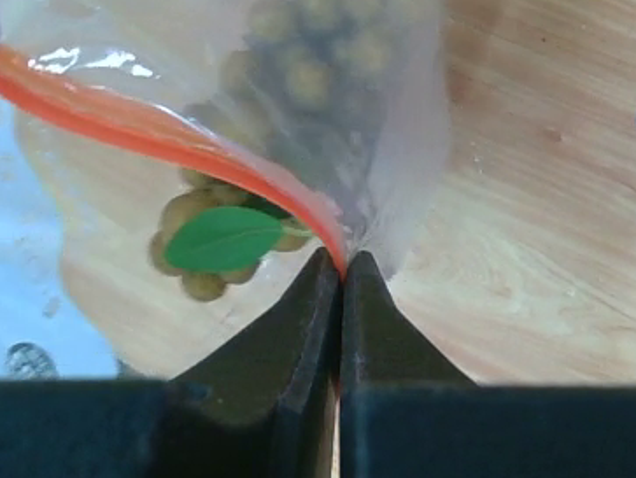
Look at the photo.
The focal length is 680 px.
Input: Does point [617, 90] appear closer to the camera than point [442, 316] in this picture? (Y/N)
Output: Y.
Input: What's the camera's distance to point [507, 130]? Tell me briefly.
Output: Close to 352 mm.
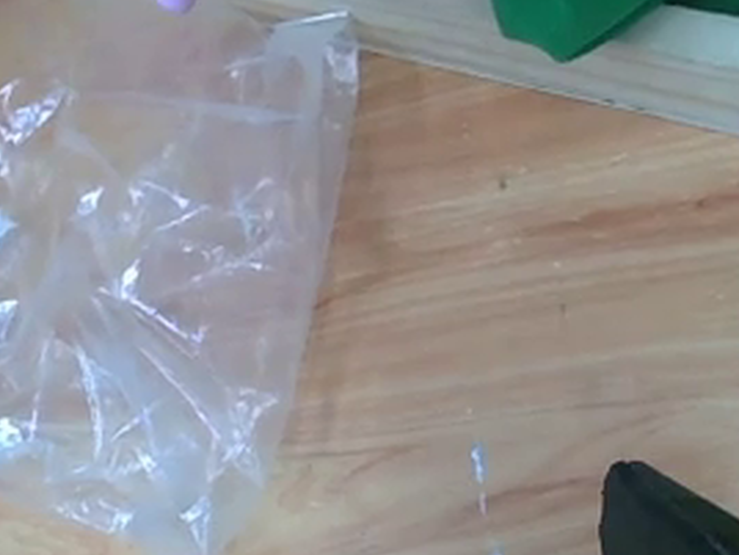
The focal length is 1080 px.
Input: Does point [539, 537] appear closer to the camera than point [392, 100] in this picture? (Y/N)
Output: Y.
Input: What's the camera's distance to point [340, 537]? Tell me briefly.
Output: Close to 386 mm.
